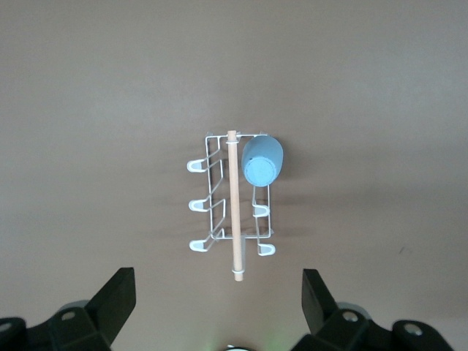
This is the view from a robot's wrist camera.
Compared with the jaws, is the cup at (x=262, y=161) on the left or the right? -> right
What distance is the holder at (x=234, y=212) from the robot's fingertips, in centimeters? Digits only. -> 29.3
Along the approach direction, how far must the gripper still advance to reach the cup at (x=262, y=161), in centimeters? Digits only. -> 29.3
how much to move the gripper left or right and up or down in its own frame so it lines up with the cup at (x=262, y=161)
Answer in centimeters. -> right 5.2 and up 6.3
